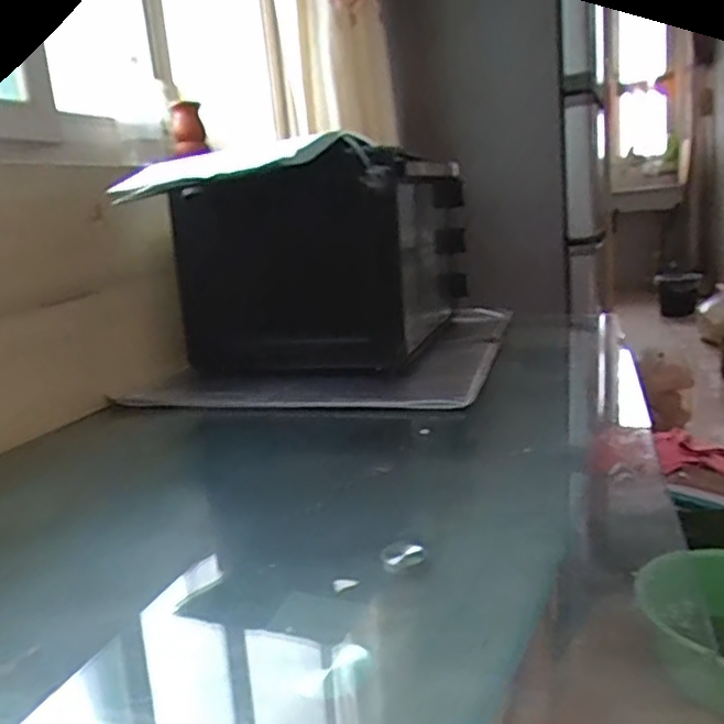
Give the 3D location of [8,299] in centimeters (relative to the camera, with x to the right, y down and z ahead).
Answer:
(-38.1, -6.7, 74.0)

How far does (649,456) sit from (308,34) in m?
1.115

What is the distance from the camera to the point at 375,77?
1.530 metres

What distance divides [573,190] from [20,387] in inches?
54.38

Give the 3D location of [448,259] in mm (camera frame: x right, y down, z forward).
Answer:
(155, -184, 1233)

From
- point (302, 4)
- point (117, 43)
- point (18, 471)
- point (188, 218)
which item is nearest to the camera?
point (18, 471)

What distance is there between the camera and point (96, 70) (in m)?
1.203

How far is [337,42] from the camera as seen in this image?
1.440 m

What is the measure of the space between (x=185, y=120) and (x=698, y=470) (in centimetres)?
123.5

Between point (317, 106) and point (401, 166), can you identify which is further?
point (317, 106)

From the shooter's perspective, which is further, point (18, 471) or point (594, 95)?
point (594, 95)

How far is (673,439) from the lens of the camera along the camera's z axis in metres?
1.551

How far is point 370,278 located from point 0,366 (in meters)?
0.427

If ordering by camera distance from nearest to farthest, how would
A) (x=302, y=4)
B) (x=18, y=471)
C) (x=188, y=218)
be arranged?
(x=18, y=471) → (x=188, y=218) → (x=302, y=4)

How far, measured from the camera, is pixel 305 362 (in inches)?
36.50

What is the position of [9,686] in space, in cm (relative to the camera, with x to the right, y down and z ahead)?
(-18.7, 17.2, 36.4)

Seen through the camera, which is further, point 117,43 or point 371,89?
point 371,89

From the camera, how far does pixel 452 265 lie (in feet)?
4.066

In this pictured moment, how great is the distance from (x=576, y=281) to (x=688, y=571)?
0.770 meters

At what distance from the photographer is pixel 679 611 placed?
1.245m

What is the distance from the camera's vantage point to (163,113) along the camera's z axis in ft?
4.014

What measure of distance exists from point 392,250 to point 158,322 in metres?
0.359

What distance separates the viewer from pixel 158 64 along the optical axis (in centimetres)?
122.7
